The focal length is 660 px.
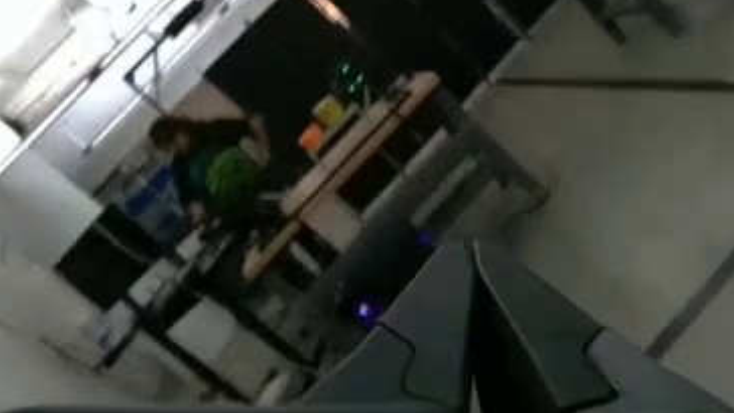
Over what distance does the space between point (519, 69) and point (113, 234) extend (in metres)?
2.90

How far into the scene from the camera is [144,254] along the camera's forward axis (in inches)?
150.58

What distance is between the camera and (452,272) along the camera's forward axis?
0.298 feet

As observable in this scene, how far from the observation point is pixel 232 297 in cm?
369.8

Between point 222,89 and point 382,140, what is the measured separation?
4.912ft

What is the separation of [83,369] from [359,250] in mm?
2177

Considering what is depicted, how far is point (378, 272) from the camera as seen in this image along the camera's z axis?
321.4 cm

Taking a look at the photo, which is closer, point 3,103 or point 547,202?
point 547,202

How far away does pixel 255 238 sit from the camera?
3581 mm

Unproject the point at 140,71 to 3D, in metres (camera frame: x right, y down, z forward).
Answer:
(-1.455, -0.877, 4.282)

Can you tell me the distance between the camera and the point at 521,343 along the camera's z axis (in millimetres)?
74

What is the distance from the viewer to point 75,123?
4344 mm

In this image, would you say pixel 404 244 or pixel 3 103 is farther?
pixel 3 103

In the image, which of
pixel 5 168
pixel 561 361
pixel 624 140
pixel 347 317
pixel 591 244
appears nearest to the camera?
pixel 561 361

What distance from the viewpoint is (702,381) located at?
169.1 cm

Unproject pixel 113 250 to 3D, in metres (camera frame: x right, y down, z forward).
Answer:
(-1.415, 0.243, 3.817)

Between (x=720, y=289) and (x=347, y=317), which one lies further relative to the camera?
(x=347, y=317)

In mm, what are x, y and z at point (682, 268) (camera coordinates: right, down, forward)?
(1028, 204, 2061)

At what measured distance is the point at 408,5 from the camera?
4299mm

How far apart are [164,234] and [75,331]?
106.3 centimetres

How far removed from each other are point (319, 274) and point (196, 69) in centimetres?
178.6

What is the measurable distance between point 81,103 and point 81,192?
1.888ft

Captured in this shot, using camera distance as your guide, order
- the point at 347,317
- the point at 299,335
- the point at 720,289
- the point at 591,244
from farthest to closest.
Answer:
1. the point at 299,335
2. the point at 347,317
3. the point at 591,244
4. the point at 720,289
